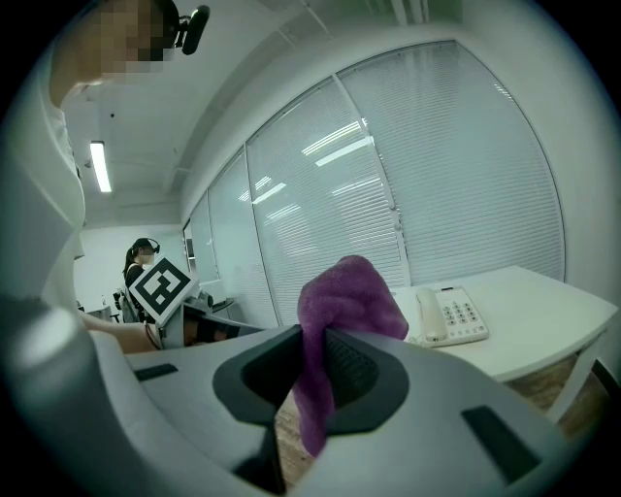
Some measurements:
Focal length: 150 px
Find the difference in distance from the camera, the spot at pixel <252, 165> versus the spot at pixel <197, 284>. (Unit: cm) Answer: Estimated 111 centimeters.
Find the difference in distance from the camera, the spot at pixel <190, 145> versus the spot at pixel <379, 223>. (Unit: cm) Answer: Estimated 107 centimeters.
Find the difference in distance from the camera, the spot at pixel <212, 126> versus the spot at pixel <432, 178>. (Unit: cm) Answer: Estimated 112 centimeters.
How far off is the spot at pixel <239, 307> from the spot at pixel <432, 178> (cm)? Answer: It comes to 211 centimeters.
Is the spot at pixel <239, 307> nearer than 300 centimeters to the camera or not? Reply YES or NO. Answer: YES
